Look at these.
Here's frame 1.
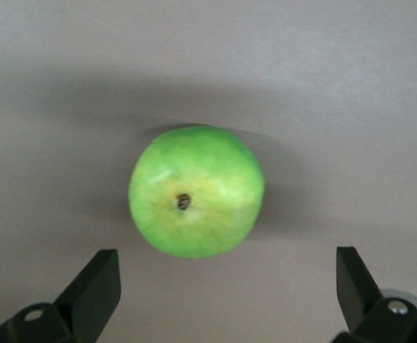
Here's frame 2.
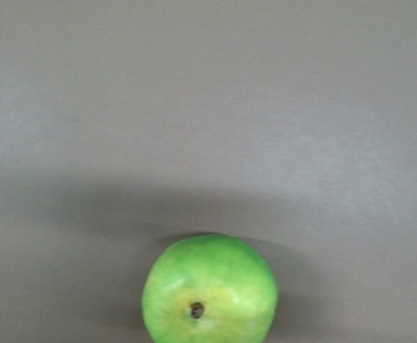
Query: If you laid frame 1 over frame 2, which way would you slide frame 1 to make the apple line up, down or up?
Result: down
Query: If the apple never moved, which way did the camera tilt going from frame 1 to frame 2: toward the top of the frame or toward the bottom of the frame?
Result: toward the top of the frame
